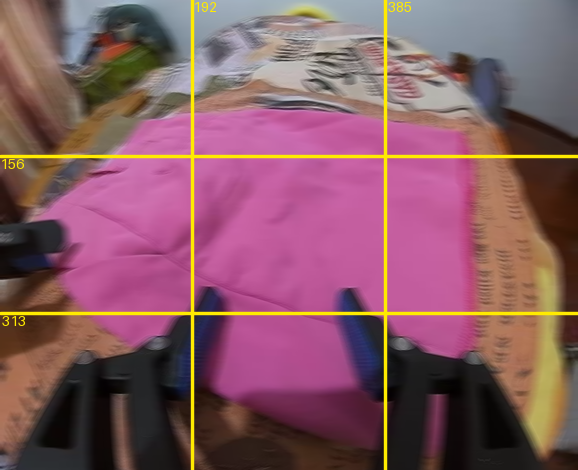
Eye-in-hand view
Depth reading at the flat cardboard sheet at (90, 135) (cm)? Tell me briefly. Estimated at 56.0 cm.
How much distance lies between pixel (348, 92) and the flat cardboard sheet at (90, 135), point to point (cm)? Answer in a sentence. I get 73.5 cm.
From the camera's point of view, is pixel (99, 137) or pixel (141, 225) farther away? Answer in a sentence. I'd go with pixel (99, 137).
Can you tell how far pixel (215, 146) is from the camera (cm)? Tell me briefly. Looks like 18.9 cm.
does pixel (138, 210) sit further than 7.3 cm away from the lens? yes
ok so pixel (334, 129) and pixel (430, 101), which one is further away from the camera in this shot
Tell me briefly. Probably pixel (430, 101).
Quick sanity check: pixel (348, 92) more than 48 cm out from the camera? no
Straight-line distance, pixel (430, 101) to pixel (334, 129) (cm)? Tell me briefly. Estimated: 18.9 cm.
